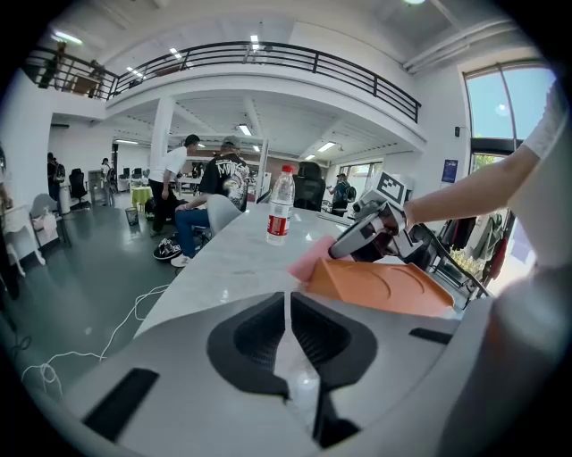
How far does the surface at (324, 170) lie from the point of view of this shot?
approx. 16 feet
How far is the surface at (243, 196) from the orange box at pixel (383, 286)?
approx. 4 feet
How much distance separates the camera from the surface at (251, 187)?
approx. 8 feet
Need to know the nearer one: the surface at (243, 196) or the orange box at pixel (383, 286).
the orange box at pixel (383, 286)
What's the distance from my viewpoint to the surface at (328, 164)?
approx. 16 feet
